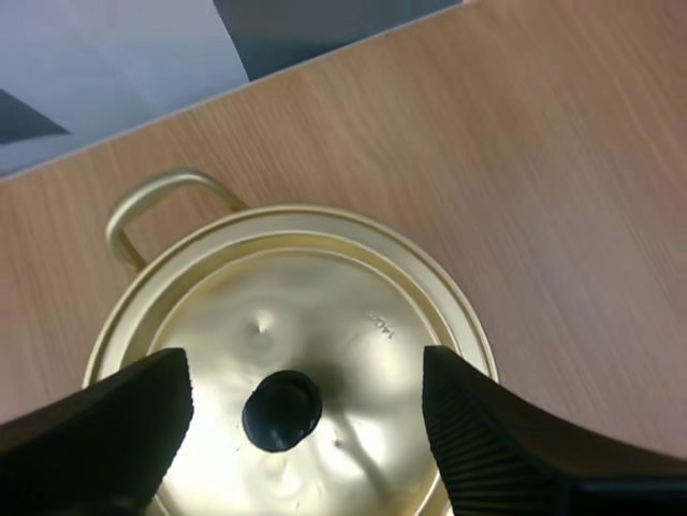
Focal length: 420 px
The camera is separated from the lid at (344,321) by 0.180 m.
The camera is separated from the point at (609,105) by 0.268 m.
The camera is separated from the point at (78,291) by 0.250 m.
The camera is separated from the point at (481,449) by 0.077 m.
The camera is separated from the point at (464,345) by 0.178 m.
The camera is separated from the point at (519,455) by 0.061 m.
